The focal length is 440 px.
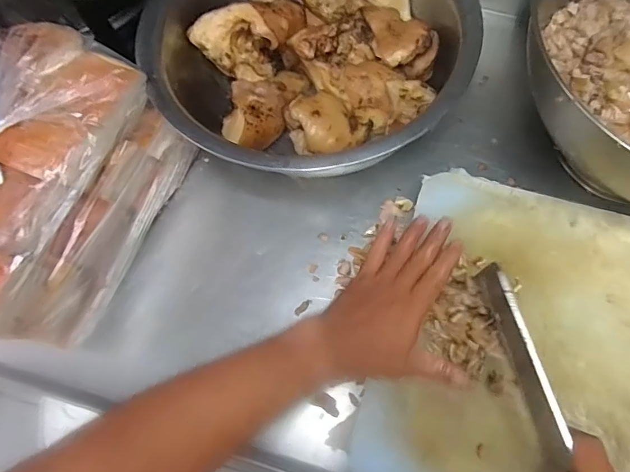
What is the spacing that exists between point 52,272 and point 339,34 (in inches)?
16.31

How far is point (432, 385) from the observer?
0.415 m

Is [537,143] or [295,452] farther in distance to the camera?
[537,143]

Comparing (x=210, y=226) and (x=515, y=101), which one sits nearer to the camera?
(x=515, y=101)

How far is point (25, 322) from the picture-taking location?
458mm

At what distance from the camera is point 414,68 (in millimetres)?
549

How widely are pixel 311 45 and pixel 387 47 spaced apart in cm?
9.4

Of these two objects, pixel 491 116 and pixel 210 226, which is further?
pixel 210 226

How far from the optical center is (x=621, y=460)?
15.08 inches

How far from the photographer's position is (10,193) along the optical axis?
0.441 meters

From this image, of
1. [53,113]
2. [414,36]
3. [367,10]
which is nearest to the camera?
[53,113]

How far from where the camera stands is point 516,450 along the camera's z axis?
1.276ft

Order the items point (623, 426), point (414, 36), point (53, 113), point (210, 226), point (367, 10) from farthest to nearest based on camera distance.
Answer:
point (210, 226), point (367, 10), point (414, 36), point (53, 113), point (623, 426)

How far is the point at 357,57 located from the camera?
565 mm

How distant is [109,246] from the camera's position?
1.699ft

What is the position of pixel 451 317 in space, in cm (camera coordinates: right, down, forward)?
(13.9, 8.1, 43.0)

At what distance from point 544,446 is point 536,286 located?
0.156 metres

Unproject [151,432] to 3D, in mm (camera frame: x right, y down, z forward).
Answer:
(-105, 130, 319)

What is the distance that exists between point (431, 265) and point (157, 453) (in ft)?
0.894

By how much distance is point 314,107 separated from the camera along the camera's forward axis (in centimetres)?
54.9

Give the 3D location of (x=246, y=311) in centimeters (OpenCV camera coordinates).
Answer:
(-10.4, 12.0, 74.5)

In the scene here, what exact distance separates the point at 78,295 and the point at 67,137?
16.1 cm

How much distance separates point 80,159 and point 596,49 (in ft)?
1.771
